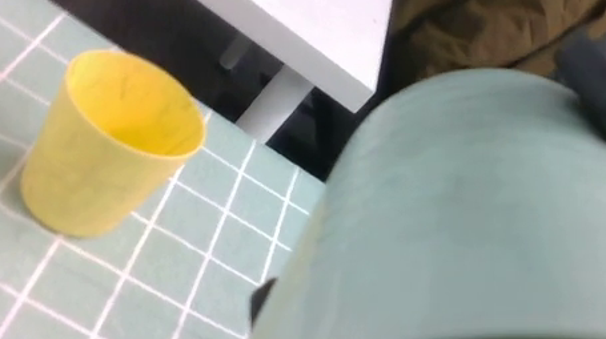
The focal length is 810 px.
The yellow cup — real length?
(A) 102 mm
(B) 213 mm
A
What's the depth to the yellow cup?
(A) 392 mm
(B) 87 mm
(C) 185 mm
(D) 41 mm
A
